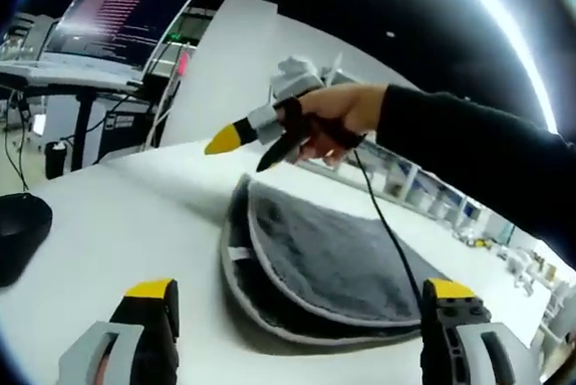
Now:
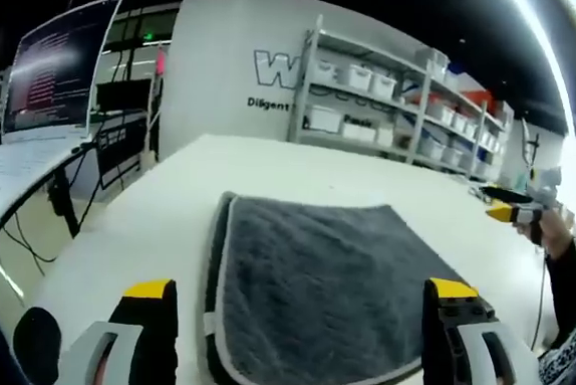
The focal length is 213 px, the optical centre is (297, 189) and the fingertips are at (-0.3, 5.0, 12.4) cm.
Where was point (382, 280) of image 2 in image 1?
[383, 263]
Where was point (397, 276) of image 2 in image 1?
[396, 264]
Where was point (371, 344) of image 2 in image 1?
[380, 299]
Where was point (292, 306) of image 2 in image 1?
[310, 257]
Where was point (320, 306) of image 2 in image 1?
[331, 264]
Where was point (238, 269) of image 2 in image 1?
[261, 224]
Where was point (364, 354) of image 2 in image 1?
[376, 304]
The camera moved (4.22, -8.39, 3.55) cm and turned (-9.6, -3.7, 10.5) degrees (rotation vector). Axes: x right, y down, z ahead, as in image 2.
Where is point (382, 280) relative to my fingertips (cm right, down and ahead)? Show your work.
Same point in image 1: (383, 263)
Lens distortion: too large to triangulate
Depth ~ 24.0 cm
Right of the camera ~ 10.9 cm
Down from the camera ~ 11.7 cm
From the fingertips = (right, down, depth) - fingertips = (10.9, 11.7, 24.0) - (-0.3, 5.0, 12.4) = (11.2, 6.7, 11.6) cm
Is that point where the fingertips would close? no
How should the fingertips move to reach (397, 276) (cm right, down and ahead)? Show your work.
Same point in image 1: (396, 264)
Lens distortion: too large to triangulate
Depth ~ 25.0 cm
Right of the camera ~ 13.7 cm
Down from the camera ~ 11.8 cm
From the fingertips = (right, down, depth) - fingertips = (13.7, 11.8, 25.0) - (-0.3, 5.0, 12.4) = (14.0, 6.8, 12.6) cm
Is that point where the fingertips would close? no
